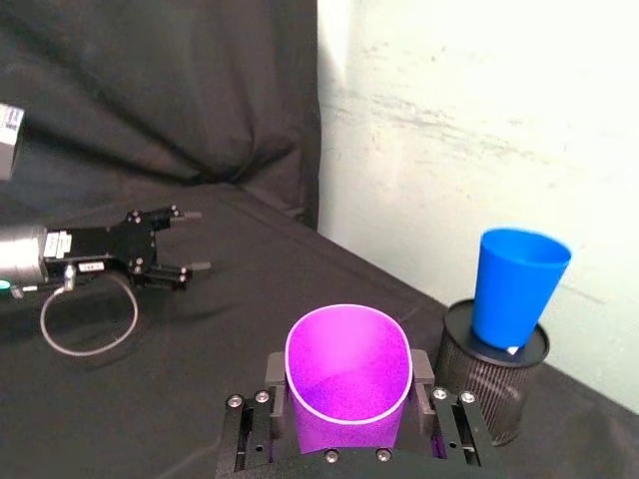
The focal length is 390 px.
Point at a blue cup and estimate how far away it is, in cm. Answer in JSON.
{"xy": [522, 263], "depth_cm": 26.9}
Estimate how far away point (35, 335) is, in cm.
43.9
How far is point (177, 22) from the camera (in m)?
0.660
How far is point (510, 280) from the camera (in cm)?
27.9
